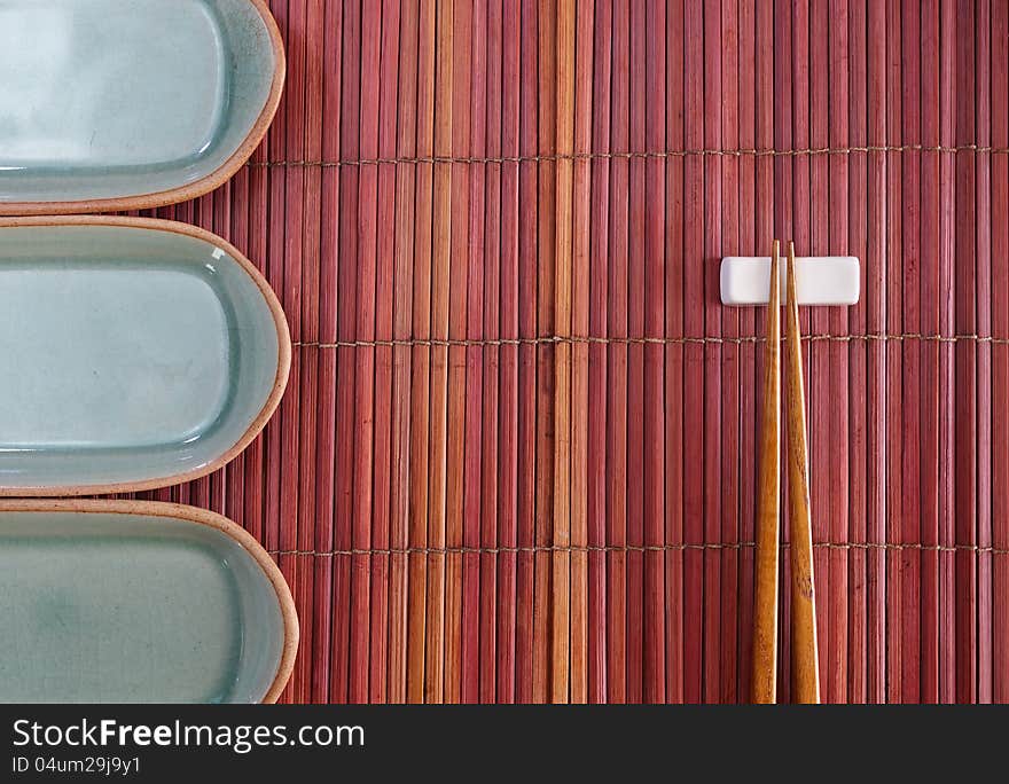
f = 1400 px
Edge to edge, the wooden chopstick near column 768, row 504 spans nine millimetres.
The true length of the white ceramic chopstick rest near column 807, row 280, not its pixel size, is fifty-eight millimetres.
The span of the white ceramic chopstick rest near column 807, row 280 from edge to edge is twenty millimetres.
